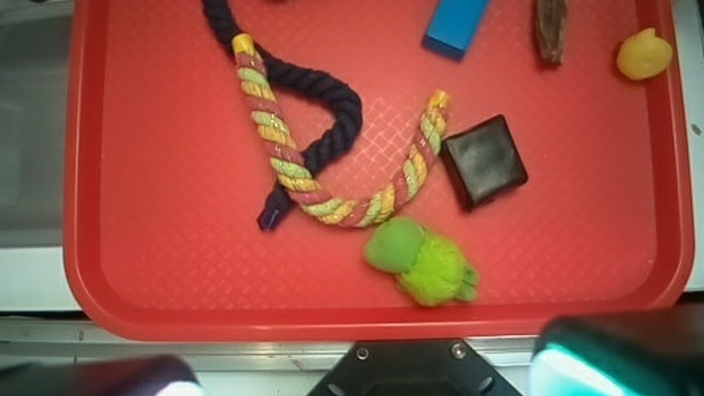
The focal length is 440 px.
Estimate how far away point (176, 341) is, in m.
0.27
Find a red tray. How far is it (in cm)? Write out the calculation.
Position in the image: (169, 258)
Edge pixels: (69, 123), (683, 123)
Span in the image = 683 − 69 = 614 px
True span ≈ 40.9 cm
Depth = focal length × true span ÷ span in the image = 440 × 40.9 ÷ 614 = 29.3 cm
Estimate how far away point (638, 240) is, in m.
0.29
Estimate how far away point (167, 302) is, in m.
0.28
